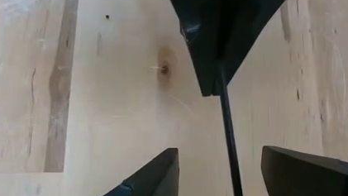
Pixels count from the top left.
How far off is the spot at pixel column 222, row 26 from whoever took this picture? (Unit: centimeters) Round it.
Roughly 10 cm.
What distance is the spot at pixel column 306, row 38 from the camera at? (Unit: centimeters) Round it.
Roughly 15 cm.
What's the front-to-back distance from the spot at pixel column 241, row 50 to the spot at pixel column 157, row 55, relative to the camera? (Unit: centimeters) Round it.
Roughly 4 cm.
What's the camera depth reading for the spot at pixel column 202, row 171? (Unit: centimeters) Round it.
Roughly 13 cm.
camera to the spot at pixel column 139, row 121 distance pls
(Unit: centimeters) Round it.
Roughly 14 cm.
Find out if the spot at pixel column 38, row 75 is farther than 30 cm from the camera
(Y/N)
N.
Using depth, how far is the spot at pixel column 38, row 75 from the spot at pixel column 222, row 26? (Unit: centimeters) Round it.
Roughly 11 cm.
